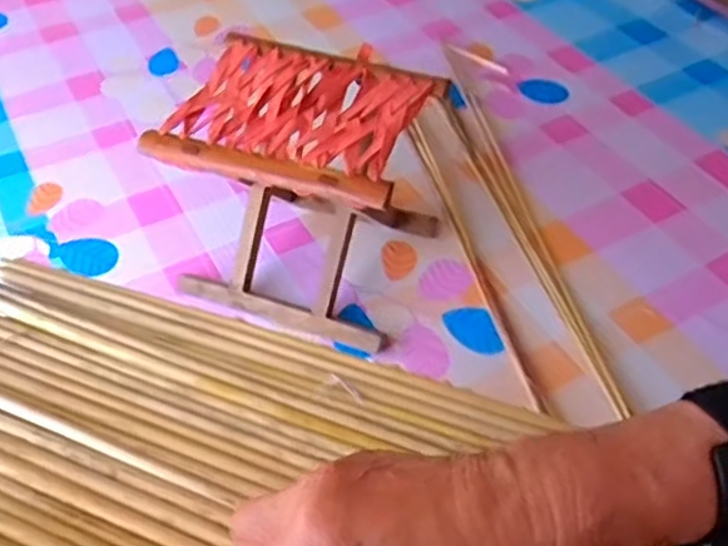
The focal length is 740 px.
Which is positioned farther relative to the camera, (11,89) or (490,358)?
(11,89)

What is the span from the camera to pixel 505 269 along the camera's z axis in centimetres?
98.3

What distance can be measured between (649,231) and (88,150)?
33.02 inches

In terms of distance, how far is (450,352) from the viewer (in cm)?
90.9

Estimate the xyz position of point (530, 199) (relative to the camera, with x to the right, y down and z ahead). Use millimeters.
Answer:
(238, -104, 1074)

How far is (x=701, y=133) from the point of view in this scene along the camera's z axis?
3.702ft

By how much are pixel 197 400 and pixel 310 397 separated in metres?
0.062

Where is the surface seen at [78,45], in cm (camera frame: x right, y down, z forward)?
(-51.2, -40.7, 132.5)

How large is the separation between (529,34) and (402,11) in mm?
237

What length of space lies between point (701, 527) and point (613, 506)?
0.119 feet

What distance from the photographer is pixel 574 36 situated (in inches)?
54.35

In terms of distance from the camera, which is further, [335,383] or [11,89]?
[11,89]

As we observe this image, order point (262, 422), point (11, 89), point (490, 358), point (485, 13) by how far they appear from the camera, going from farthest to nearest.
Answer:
point (485, 13), point (11, 89), point (490, 358), point (262, 422)

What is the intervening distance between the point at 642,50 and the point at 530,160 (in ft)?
1.266

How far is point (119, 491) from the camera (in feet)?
1.147

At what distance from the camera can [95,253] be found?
1.007m

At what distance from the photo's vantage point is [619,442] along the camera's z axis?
0.281m

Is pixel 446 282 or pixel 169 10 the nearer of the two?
pixel 446 282

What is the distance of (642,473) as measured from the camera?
26.5cm

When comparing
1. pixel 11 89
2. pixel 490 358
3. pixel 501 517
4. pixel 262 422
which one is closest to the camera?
pixel 501 517

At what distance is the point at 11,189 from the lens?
1.085 metres

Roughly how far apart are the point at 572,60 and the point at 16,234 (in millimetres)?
918

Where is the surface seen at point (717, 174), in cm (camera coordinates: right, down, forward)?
(49.9, -13.8, 107.3)
